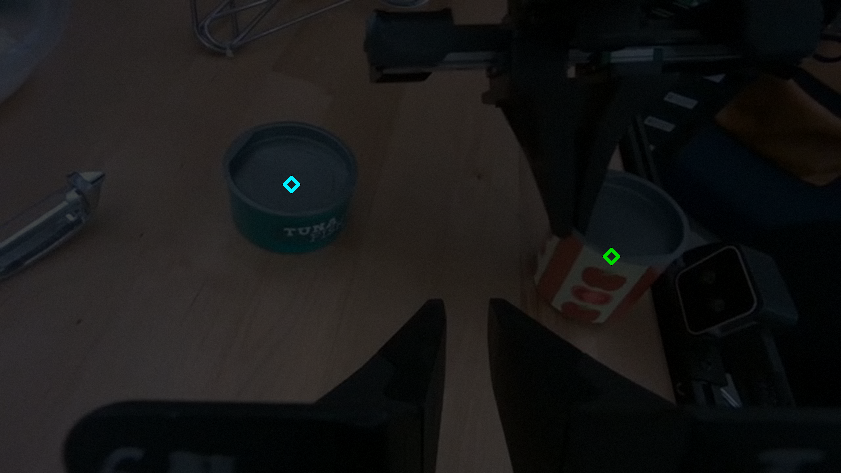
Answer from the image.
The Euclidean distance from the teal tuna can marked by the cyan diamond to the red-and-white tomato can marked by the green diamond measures 15.9 centimetres.
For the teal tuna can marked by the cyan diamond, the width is 5.9 centimetres.
